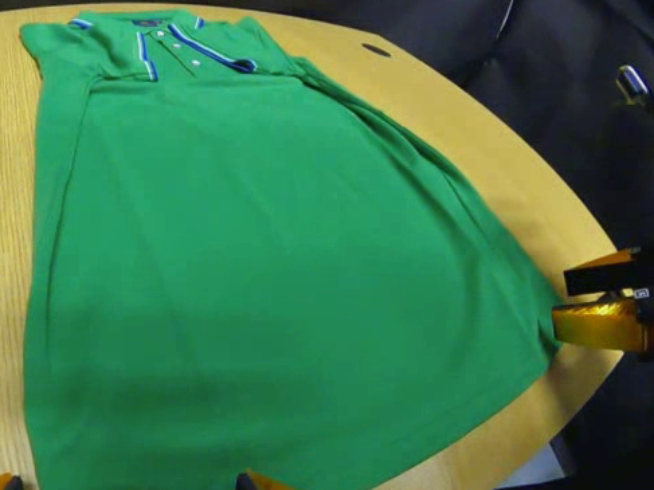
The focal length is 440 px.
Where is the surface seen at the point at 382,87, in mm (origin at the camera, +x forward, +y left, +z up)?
(511, -87, 219)

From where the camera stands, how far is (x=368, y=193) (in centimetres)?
29.7

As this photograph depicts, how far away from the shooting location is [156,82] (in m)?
0.312

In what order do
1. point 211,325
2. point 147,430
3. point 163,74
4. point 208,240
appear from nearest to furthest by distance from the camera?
point 147,430 < point 211,325 < point 208,240 < point 163,74

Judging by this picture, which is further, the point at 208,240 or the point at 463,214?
the point at 463,214

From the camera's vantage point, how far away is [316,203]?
266mm

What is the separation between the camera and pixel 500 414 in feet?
0.725

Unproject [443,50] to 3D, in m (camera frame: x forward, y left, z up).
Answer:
(0.803, -0.294, 0.456)

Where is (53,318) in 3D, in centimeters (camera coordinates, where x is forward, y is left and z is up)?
(14.4, 10.9, -3.2)

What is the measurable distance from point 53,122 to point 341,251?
208mm

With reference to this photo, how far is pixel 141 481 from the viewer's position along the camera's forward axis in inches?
4.66

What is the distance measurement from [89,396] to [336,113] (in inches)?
12.95

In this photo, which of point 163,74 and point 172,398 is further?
point 163,74

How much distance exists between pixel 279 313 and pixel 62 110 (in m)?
0.219

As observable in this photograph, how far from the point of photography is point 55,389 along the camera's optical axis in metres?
0.126

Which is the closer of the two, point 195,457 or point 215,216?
point 195,457

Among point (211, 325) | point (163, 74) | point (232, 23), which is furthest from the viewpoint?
point (232, 23)

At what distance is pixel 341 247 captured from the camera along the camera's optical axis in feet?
0.805

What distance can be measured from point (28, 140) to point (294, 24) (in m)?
0.552

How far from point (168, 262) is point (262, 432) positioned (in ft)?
0.319

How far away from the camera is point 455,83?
2.886 feet

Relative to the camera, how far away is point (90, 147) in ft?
0.753

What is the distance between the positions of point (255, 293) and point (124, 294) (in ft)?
0.200
